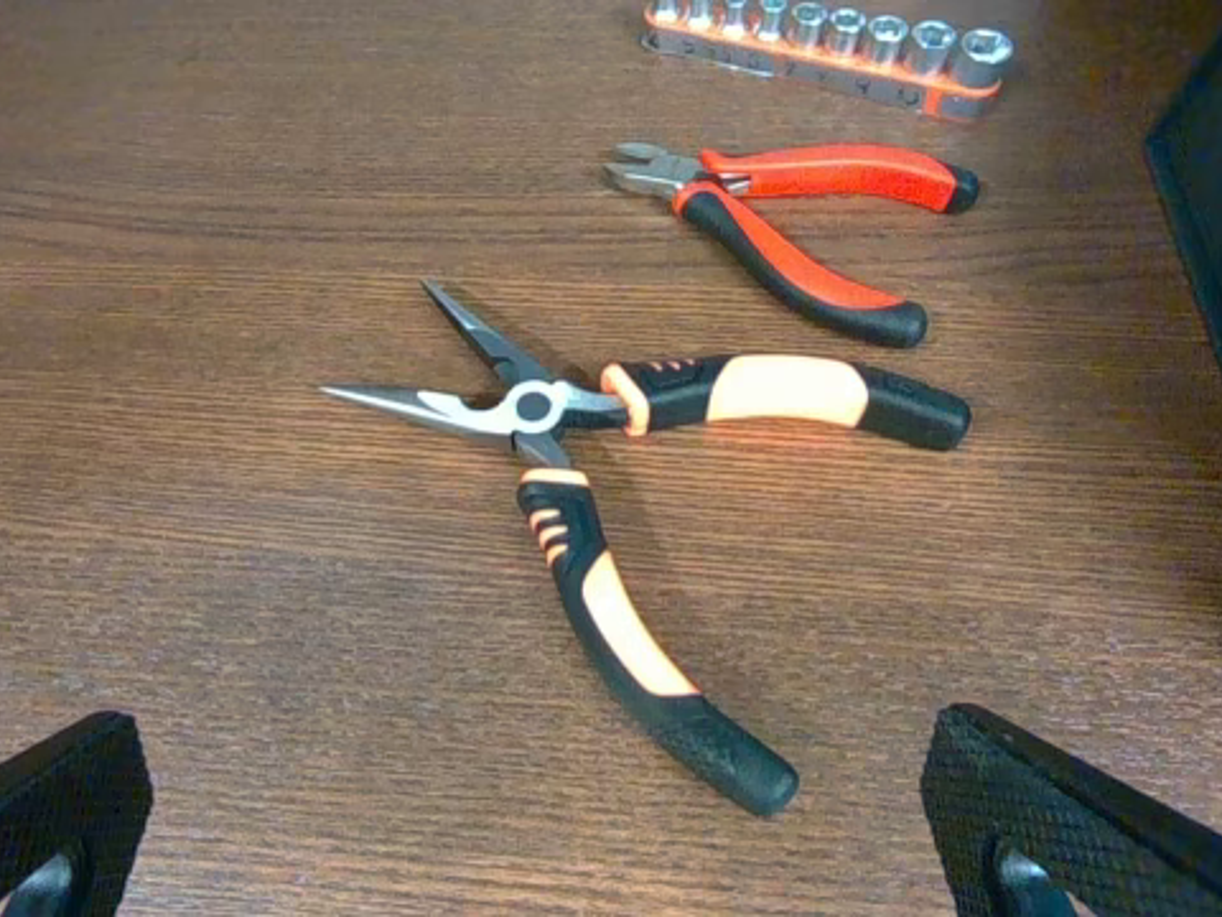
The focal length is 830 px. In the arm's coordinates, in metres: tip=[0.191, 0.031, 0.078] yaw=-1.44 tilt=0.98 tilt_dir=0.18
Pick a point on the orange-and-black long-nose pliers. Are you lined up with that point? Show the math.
Orange-and-black long-nose pliers: at (668, 393)
Spot straight below the gripper: (569, 838)
Offset right in the image ≈ 0.027 m
Offset up in the image ≈ 0.101 m
Image right, in the arm's axes = (cos(yaw), sin(yaw)) = (cos(-1.44), sin(-1.44)) = (0.130, -0.991)
Image up, in the arm's axes = (-sin(yaw), cos(yaw)) = (0.991, 0.130)
Move = offset right · image right + offset up · image up = 0.027 · (0.130, -0.991) + 0.101 · (0.991, 0.130) = (0.104, -0.014) m
Target = tip + move = (0.191, 0.031) + (0.104, -0.014) = (0.295, 0.017) m
Distance to move = √(0.104² + (-0.014)²) = 0.105 m
Lined up (within 0.02 m)? 0.105 ≥ 0.02, so no
